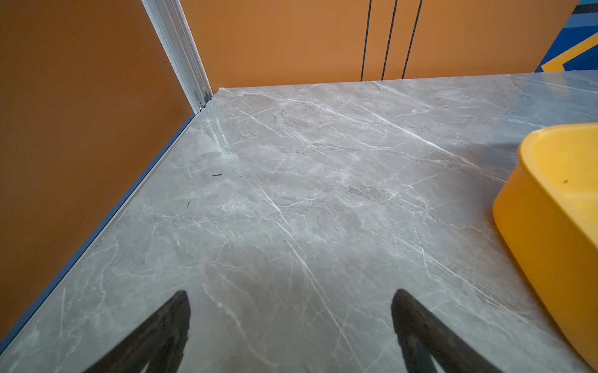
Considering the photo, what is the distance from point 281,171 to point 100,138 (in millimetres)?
260

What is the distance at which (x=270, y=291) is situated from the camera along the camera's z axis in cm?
16.8

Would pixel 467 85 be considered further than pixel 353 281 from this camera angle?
Yes

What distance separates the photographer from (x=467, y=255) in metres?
0.168

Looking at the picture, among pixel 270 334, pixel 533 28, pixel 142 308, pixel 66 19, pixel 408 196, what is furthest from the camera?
pixel 533 28

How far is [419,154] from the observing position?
0.248m

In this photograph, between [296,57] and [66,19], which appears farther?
[296,57]

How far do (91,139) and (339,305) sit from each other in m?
0.358

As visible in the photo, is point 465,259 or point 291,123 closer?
point 465,259

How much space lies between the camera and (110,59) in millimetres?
299

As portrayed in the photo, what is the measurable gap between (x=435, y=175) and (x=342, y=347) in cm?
18.4

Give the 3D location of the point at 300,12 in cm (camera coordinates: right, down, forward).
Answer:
(1.5, -26.4, 34.7)

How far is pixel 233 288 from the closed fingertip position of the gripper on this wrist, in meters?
0.098

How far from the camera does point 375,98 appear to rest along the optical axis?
343mm

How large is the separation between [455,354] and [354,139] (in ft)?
0.804

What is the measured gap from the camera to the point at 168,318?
79 mm

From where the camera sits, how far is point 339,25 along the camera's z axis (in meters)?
0.350

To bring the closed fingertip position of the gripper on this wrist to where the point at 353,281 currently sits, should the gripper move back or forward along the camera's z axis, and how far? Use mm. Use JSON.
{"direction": "forward", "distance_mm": 71}

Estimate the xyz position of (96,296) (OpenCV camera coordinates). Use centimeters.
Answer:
(-17.1, 9.4, 18.3)

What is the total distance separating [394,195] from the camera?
8.42 inches

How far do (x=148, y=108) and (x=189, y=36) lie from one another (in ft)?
0.494

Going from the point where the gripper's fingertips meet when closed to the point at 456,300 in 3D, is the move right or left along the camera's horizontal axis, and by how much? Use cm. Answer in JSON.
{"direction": "right", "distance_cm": 11.8}

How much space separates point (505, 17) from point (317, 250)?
431 millimetres

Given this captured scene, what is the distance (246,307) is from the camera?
0.534 ft

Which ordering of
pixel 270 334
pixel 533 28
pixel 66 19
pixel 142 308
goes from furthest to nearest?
pixel 533 28 → pixel 66 19 → pixel 142 308 → pixel 270 334

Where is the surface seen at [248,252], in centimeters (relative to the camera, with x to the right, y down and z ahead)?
(-4.0, 6.0, 19.3)

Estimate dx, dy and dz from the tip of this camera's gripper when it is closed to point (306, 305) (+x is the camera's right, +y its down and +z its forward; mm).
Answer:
(12, 36, 65)
